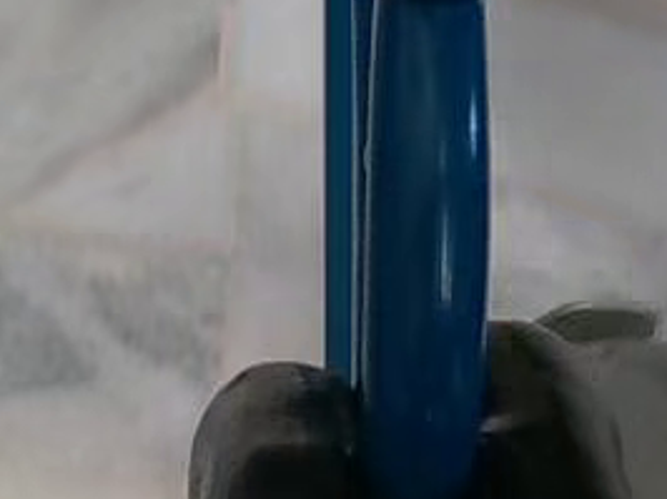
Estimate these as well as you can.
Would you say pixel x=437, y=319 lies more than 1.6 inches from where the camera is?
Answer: Yes.
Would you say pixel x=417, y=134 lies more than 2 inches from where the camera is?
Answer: Yes.
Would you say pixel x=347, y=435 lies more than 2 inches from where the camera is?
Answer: Yes.
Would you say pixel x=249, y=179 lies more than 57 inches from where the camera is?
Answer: No.
